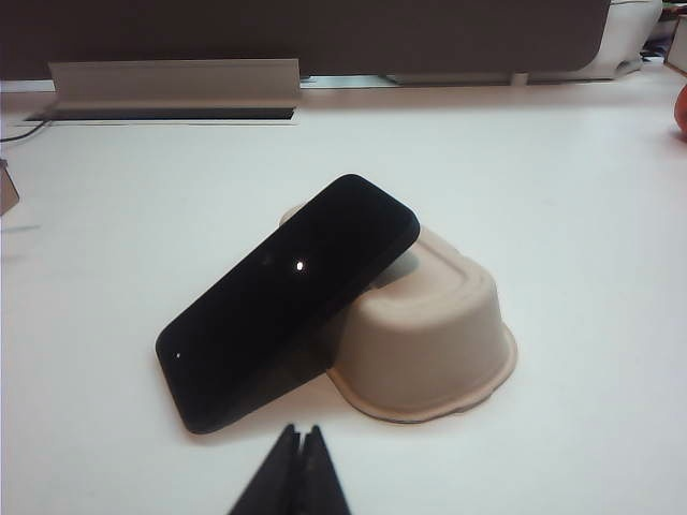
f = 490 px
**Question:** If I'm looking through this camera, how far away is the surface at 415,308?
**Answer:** 24.6 cm

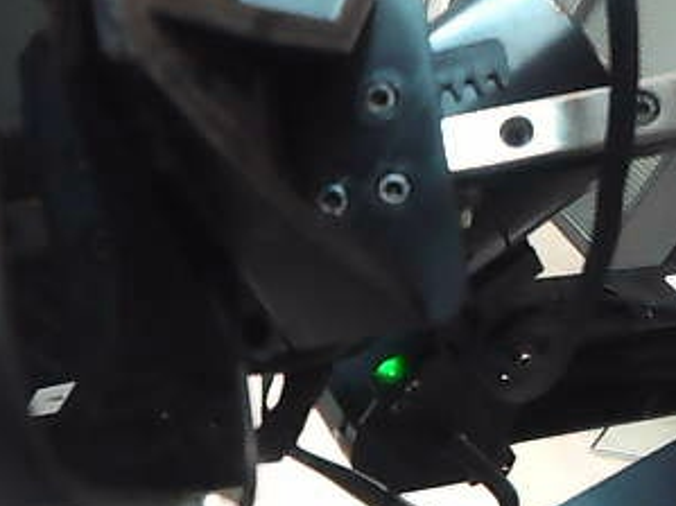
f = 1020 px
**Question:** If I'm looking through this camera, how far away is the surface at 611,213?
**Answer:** 19.3 cm

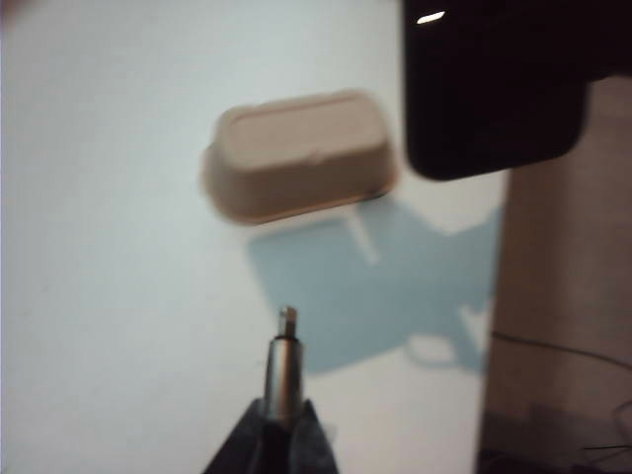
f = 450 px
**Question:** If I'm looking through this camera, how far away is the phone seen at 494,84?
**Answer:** 16.9 cm

